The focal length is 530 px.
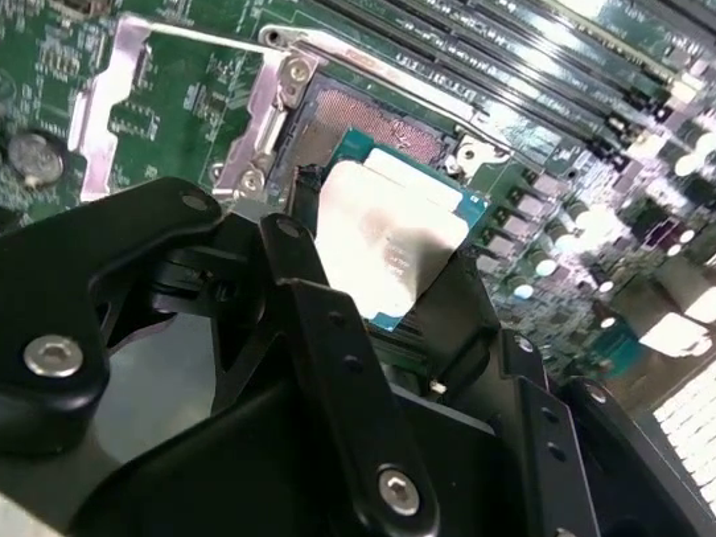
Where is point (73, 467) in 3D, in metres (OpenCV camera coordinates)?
(-0.034, 0.024, 0.061)

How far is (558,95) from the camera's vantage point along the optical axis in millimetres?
189

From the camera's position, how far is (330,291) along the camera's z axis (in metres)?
0.097

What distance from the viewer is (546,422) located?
9.4cm

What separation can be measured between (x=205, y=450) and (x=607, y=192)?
200 millimetres

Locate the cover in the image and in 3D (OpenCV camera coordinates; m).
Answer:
(101, 106), at (-0.070, -0.044, 0.139)

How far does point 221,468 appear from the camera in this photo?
63 mm

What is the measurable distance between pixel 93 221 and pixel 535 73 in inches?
6.23

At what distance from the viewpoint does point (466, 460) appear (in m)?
0.085

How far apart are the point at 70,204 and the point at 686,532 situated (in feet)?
0.738

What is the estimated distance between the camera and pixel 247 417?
0.236ft

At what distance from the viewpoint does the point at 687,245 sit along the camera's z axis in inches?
8.79

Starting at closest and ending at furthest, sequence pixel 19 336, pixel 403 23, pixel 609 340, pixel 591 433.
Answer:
pixel 19 336 < pixel 591 433 < pixel 403 23 < pixel 609 340

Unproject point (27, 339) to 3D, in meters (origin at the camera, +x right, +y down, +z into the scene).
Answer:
(-0.040, 0.009, 0.062)

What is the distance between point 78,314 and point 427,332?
0.336 feet

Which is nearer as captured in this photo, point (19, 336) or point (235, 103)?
point (19, 336)

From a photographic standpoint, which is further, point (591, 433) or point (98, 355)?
point (591, 433)

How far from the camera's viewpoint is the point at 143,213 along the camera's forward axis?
0.094 m
